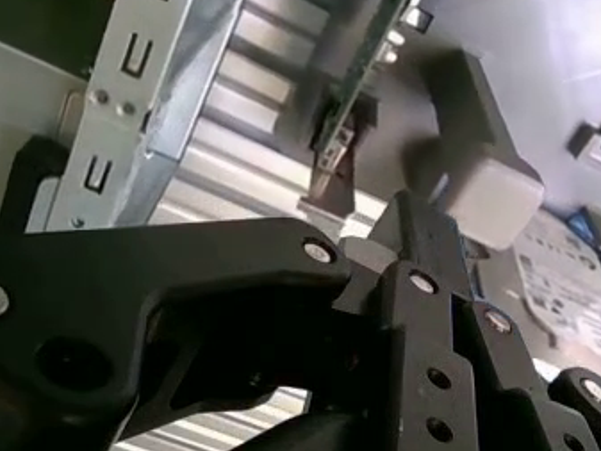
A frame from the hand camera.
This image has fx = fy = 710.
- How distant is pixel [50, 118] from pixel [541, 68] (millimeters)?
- roughly 234 millimetres
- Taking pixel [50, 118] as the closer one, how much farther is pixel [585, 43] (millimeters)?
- roughly 118 millimetres
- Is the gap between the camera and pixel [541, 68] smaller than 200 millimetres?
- nope
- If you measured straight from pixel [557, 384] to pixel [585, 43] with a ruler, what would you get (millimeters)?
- roughly 269 millimetres
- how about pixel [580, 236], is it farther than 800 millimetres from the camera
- nope
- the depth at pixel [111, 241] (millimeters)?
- roughly 94 millimetres
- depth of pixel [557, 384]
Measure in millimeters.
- roughly 110 millimetres
